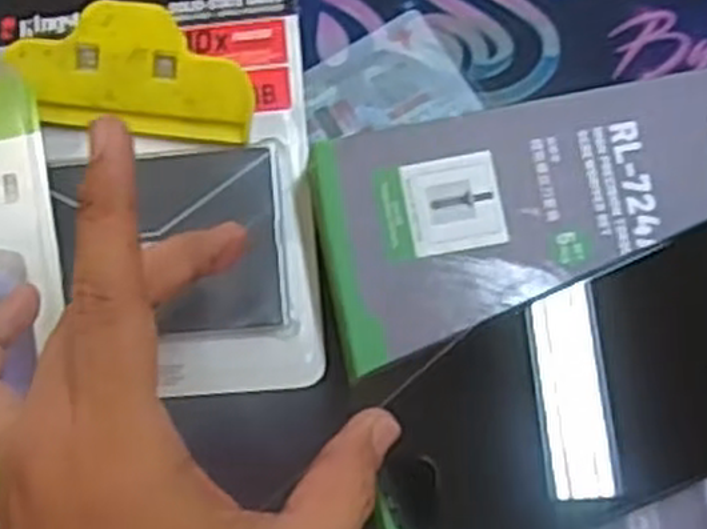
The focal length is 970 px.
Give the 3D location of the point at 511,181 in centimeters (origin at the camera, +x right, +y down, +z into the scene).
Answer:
(5.4, -2.8, 35.7)

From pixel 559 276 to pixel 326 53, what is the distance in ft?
0.416

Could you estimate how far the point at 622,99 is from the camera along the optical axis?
0.369m

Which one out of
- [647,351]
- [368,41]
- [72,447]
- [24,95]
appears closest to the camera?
[72,447]

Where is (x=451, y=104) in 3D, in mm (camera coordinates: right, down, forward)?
(36, -61, 391)

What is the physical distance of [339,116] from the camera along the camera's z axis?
388mm

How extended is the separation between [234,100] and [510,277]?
12.1cm

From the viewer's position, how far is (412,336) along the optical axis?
13.42 inches

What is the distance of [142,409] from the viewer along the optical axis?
23.7cm

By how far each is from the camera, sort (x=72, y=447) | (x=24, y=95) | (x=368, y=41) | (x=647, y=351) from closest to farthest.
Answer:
(x=72, y=447)
(x=24, y=95)
(x=368, y=41)
(x=647, y=351)

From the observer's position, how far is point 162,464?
23.8 cm

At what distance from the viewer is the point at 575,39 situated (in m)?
0.403

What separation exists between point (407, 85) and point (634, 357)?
3.861 ft

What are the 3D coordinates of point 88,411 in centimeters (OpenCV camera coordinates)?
(-6.5, 3.6, 23.2)

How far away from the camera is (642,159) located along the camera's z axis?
1.192ft

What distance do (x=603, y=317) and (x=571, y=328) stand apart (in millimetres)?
67

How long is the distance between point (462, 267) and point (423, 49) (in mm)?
99

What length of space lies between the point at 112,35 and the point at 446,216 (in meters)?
0.141

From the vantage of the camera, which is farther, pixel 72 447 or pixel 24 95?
pixel 24 95

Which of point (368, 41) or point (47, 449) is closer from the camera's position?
point (47, 449)

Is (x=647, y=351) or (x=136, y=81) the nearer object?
(x=136, y=81)

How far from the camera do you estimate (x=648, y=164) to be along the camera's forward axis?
36.3 cm

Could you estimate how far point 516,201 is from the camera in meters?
0.356
